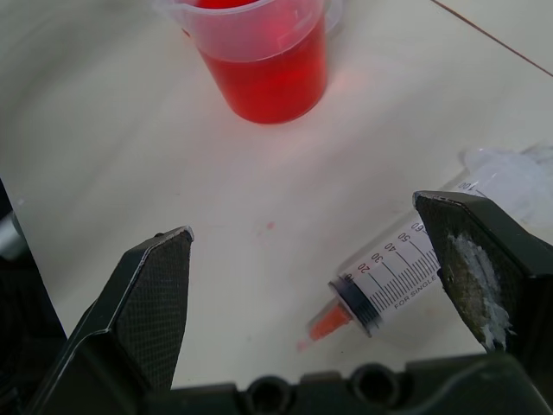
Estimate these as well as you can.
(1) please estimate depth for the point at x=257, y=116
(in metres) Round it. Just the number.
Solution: 0.25
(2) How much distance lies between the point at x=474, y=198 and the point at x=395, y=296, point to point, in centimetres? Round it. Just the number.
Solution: 12
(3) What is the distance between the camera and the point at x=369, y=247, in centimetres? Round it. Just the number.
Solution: 22
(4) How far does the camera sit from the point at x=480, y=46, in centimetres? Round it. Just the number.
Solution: 25
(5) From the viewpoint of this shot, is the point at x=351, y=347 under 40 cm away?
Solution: Yes.
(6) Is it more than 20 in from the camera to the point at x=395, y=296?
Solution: No.
